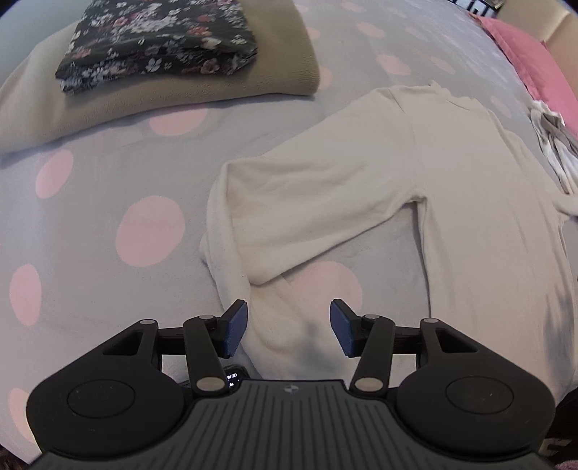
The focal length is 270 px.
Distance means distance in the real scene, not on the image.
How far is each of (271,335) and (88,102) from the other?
1.100 feet

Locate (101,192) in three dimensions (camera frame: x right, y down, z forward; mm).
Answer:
(-203, -55, 233)

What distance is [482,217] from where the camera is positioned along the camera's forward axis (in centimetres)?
29.3

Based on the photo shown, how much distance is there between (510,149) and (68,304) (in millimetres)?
718

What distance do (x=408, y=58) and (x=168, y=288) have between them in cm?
57.1

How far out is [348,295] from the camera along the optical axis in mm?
238

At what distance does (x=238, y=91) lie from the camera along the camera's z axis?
0.888 ft

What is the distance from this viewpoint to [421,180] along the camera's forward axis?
11.68 inches

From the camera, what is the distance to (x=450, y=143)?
1.102 feet

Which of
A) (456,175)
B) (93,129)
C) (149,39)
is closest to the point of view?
(149,39)

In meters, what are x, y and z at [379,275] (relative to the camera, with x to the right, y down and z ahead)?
(0.084, 0.031, 0.248)

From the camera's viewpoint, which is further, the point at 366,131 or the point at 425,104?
the point at 425,104

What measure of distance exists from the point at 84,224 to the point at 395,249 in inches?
12.75

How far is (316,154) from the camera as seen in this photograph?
0.280 metres

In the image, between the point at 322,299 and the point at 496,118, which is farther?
the point at 496,118

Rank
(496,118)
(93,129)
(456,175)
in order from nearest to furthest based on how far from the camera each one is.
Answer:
(93,129), (456,175), (496,118)

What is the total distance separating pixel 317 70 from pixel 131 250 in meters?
0.288

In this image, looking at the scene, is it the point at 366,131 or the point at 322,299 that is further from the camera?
the point at 366,131

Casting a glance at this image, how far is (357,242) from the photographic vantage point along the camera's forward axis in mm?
256

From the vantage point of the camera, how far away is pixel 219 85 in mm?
260

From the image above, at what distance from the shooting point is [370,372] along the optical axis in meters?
0.067

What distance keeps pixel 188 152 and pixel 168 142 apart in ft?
0.101

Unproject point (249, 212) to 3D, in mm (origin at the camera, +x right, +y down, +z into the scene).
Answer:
(-38, -27, 240)
